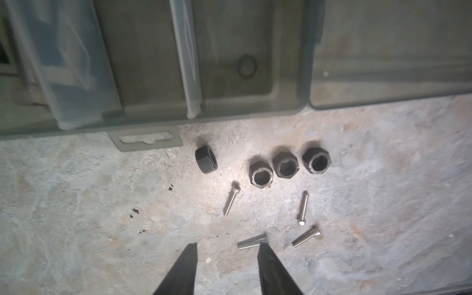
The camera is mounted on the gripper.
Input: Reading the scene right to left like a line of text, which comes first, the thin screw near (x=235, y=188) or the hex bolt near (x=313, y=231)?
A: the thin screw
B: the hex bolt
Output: B: the hex bolt
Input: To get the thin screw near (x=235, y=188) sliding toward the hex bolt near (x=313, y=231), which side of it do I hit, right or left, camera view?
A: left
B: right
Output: A: left
